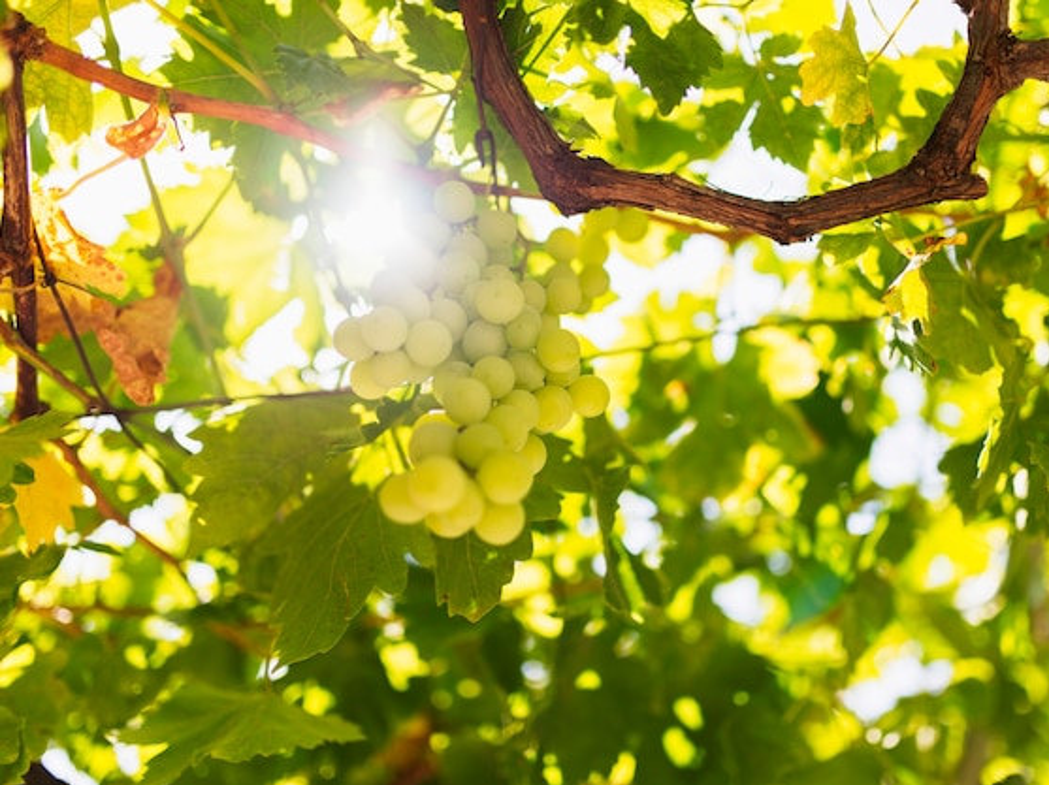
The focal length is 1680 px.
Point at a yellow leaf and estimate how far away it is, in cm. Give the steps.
Location: (48, 499)
Edges: (32, 550), (55, 448)
Size in the image = sqrt((55 - 32)**2 + (550 - 448)**2) = 105 px
Actual size ~ 5.7 cm
Distance = focal length * actual size / size in the image = 1680 * 5.7 / 105 = 91.2 cm
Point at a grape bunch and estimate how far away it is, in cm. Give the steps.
Location: (477, 362)
Edges: (466, 531), (469, 189)
Size in the image = sqrt((469 - 466)**2 + (531 - 189)**2) = 342 px
Actual size ~ 15.0 cm
Distance = focal length * actual size / size in the image = 1680 * 15.0 / 342 = 73.7 cm
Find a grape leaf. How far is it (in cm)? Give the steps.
Location: (334, 565)
Edges: (289, 663), (368, 492)
Size in the image = sqrt((368 - 289)**2 + (663 - 492)**2) = 188 px
Actual size ~ 9.9 cm
Distance = focal length * actual size / size in the image = 1680 * 9.9 / 188 = 88.5 cm
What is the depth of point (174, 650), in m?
1.205
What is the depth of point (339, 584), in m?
0.869
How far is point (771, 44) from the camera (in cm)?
102.4
